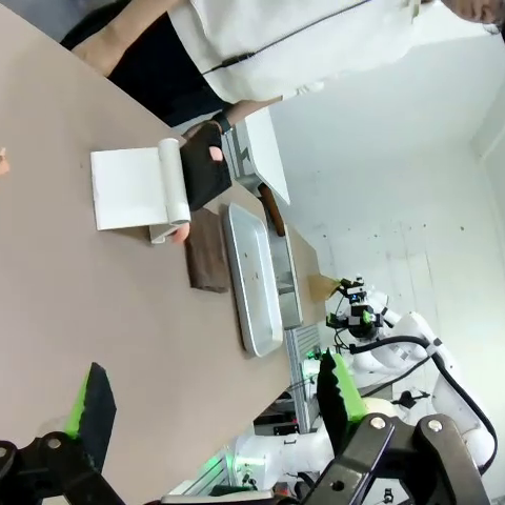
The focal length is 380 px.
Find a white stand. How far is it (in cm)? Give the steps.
Pixel: (139, 183)
Opposite edges: (94, 202), (184, 187)
Apparent size = √((184 − 94)² + (202 − 187)²) = 91 px
True size ≈ 11.1 cm
Distance from the camera = focal length × true size ÷ apparent size = 380 × 11.1 ÷ 91 = 46.4 cm
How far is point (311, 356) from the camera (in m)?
2.392
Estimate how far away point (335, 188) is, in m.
4.206
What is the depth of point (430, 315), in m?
3.544
